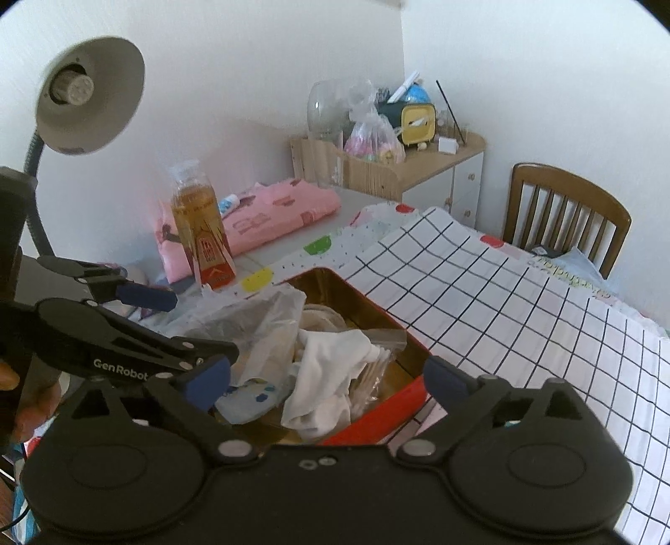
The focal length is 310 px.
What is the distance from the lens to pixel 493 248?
0.460 m

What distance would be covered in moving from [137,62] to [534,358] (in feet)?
1.830

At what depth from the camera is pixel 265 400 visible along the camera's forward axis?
25.0cm

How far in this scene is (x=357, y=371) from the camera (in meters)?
0.237

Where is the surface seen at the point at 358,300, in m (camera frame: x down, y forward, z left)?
(0.014, 0.319, -0.030)

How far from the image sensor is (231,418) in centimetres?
23.1

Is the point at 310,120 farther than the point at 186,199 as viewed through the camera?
Yes

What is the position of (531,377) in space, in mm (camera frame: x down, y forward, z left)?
(97, 274, -217)

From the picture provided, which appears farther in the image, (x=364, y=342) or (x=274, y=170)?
(x=274, y=170)

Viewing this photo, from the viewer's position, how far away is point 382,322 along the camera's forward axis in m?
0.296

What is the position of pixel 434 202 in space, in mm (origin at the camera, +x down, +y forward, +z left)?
(-221, 767, -274)

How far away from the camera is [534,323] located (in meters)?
0.330

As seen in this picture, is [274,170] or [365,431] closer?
[365,431]

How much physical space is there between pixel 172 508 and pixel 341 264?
0.437m

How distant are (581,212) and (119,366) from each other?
112.5 centimetres

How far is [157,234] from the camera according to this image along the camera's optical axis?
572 mm

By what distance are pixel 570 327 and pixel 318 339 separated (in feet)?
1.089

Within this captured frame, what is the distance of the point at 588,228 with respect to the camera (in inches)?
28.32

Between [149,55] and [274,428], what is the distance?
2.311 ft

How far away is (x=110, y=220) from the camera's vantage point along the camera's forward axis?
0.535 m

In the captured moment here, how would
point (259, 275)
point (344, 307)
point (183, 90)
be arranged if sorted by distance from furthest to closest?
point (183, 90)
point (259, 275)
point (344, 307)

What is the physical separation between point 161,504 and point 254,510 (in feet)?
0.052

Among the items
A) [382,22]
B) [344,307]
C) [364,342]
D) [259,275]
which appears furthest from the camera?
[382,22]
